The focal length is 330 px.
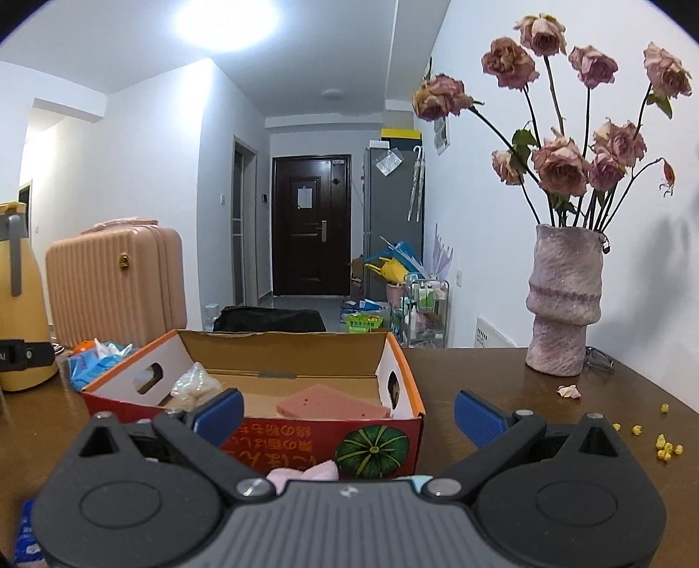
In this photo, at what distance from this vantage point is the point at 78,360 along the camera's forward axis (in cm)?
35.5

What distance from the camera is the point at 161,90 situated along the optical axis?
2.166m

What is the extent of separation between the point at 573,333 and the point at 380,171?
8.927 feet

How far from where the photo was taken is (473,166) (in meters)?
1.457

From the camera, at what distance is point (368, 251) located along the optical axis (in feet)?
9.851

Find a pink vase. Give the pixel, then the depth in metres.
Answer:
[564, 302], 0.415 metres

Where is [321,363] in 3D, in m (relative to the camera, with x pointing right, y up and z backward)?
(-0.042, -0.069, -0.461)

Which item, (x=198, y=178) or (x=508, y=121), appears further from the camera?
(x=198, y=178)

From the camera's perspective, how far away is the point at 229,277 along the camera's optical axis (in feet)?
10.882

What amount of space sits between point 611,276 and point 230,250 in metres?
3.395

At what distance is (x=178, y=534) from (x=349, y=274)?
15.740 ft

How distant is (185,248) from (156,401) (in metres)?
2.586

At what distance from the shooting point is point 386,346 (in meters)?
0.440

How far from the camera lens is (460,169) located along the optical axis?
5.497 feet

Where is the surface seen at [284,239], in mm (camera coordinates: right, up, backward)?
(-989, 1131, -4705)

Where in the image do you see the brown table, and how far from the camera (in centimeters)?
(503, 380), 45.0 centimeters

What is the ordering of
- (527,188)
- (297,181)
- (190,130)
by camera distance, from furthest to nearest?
(297,181), (190,130), (527,188)

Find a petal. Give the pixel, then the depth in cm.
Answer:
(568, 390), 38.0 cm

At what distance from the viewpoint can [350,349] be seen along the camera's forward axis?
0.456 metres

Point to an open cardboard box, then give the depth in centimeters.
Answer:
[280,433], 23.8 centimeters

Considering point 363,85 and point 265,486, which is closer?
point 265,486
